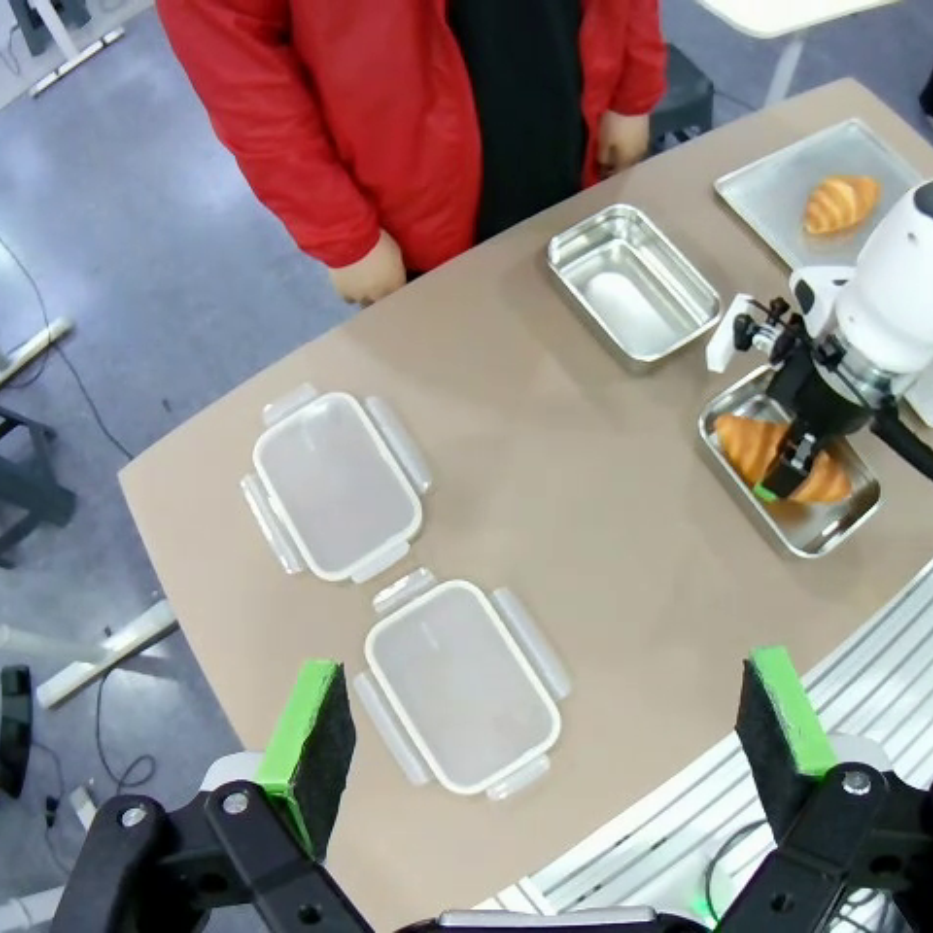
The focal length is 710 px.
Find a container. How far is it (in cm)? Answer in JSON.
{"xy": [634, 290], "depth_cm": 78.2}
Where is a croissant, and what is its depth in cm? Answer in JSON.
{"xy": [842, 203], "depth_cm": 78.5}
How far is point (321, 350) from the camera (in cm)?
75.5
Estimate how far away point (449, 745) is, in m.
0.629
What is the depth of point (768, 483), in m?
0.611
